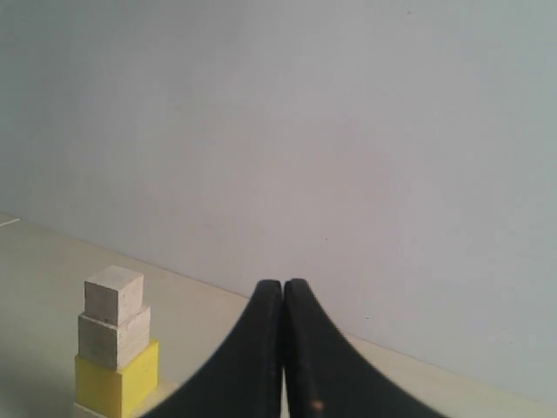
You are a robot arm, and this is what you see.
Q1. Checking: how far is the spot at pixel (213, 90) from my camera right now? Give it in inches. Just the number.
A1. 29.8

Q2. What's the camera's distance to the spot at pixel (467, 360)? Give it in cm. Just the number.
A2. 68.5

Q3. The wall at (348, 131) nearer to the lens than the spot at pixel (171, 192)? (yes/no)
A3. yes

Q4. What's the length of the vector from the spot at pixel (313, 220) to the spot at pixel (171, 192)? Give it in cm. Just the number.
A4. 30.5

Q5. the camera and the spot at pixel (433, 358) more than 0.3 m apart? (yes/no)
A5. yes

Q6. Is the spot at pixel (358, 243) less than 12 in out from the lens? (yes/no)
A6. no

